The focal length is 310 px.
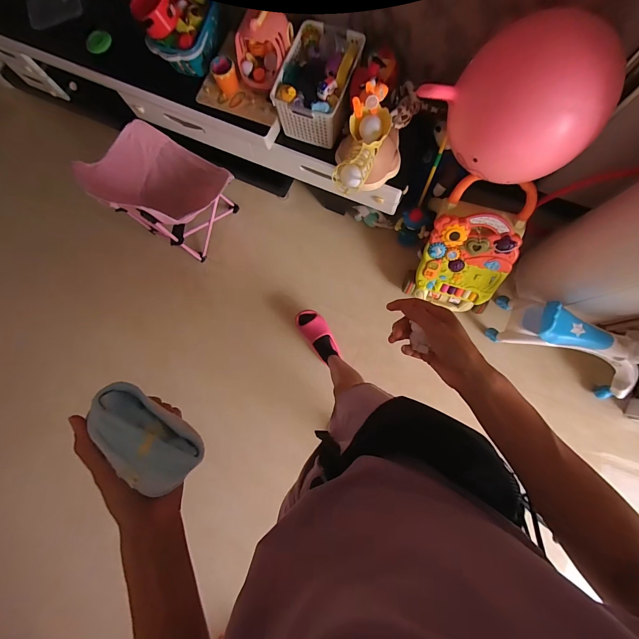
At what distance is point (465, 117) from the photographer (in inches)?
33.25

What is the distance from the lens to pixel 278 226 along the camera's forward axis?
1573mm

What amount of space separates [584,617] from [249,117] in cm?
135.6

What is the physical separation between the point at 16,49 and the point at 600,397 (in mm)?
2907

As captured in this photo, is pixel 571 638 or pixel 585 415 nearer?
pixel 571 638

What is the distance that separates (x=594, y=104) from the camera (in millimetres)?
731

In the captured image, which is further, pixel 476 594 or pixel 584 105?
pixel 584 105

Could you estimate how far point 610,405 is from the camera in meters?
1.365

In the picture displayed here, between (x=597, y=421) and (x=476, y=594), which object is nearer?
(x=476, y=594)

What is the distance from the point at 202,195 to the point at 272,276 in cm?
50.2

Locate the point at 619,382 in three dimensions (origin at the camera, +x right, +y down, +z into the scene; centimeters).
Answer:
(115.9, 24.1, 121.7)

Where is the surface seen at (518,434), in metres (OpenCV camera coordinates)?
(0.207, 0.119, 0.328)

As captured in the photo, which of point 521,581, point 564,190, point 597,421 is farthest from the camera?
point 597,421

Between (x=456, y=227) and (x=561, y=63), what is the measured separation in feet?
1.551

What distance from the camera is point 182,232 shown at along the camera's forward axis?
50.77 inches

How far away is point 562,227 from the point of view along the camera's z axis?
51.02 inches

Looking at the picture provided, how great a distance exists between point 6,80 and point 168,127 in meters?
0.972

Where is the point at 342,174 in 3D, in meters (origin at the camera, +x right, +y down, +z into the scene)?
(0.065, -0.415, 0.899)

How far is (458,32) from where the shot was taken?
959 mm

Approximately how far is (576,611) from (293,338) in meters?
1.509

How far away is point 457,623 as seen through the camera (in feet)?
0.659

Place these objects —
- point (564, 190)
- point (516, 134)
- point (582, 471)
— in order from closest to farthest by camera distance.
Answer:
point (582, 471) < point (516, 134) < point (564, 190)

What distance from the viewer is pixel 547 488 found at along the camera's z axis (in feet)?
1.014
